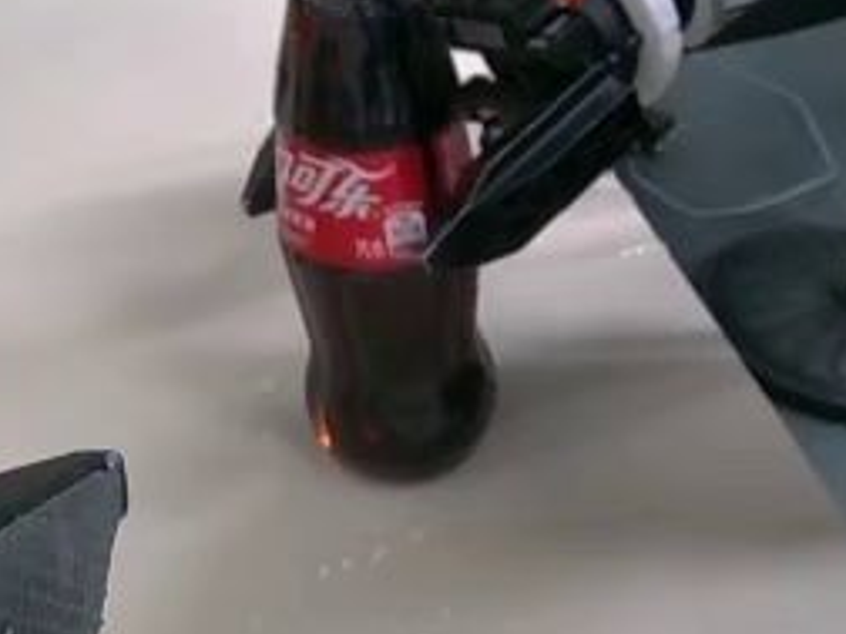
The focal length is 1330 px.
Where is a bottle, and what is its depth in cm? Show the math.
Position in the image: (370, 132)
Endpoints: (278, 156), (465, 135)
Size in the image = √((465 − 278)² + (156 − 135)²) = 188 px
Actual size ≈ 4.8 cm
Depth = focal length × actual size ÷ size in the image = 1330 × 4.8 ÷ 188 = 34.0 cm
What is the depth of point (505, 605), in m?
0.358
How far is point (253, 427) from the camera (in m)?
0.405
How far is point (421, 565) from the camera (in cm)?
36.8
